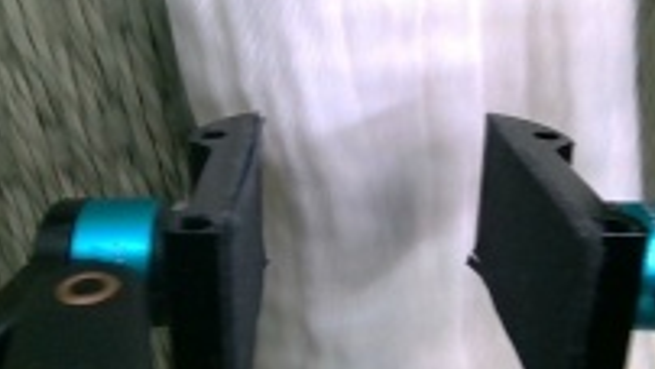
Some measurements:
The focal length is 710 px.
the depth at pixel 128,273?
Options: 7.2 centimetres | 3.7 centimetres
7.2 centimetres
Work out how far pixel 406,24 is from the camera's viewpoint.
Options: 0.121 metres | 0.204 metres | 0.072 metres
0.121 metres
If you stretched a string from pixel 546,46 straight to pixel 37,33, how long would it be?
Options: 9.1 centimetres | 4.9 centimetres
9.1 centimetres
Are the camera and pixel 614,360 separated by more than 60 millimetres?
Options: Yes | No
Yes
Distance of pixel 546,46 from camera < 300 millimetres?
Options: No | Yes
Yes
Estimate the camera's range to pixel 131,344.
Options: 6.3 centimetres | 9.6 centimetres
6.3 centimetres
